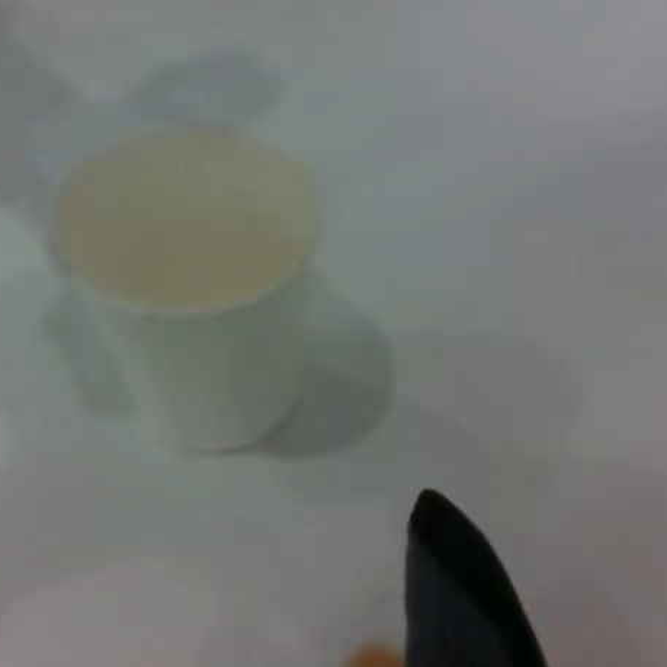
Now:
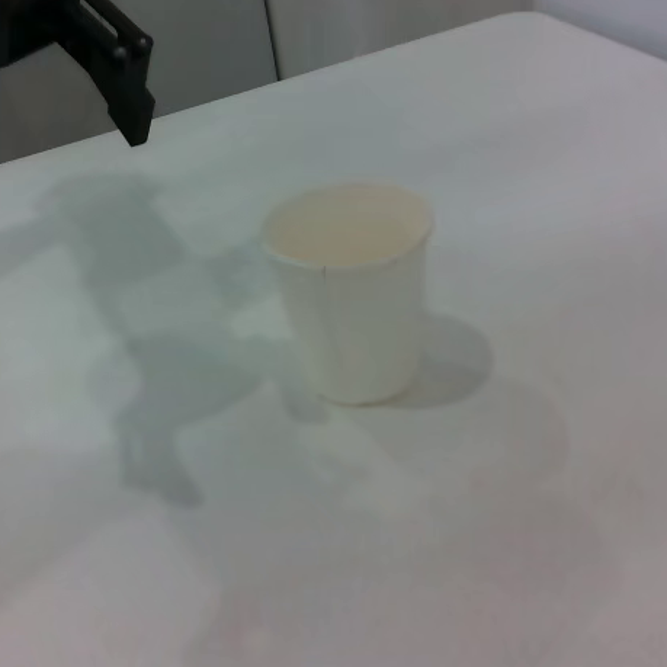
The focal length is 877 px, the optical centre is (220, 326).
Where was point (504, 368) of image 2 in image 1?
[409, 385]
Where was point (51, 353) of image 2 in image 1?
out of view
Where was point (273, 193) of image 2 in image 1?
[90, 82]
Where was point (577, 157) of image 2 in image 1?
[483, 33]
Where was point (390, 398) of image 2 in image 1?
[258, 441]
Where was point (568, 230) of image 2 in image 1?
[479, 152]
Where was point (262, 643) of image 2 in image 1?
out of view
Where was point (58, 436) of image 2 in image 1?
out of view
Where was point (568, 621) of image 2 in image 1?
out of view
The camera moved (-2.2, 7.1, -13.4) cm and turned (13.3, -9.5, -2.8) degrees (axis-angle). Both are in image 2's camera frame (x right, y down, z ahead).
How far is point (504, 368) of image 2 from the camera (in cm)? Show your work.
Match in image 1: (409, 385)
Lens distortion: small
Corrected for the turn = (409, 385) rotated by (-13.3, 9.5, 2.8) degrees = (573, 620)
Disparity in y = 620 - 368 = 252 px
Pixels from centre = 620 - 326 = 294 px
Depth = (focal length · move down - pixels from centre · move ahead) / disparity = (877 · 7.1 - 294 · (-13.4)) / 252 = (6226.7 - (-3939.6)) / 252 = 10166.3 / 252 = 40.3 cm
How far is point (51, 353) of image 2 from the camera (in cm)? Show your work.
Match in image 1: out of view, so can't triangulate
Depth by eye ≈ 47.7 cm
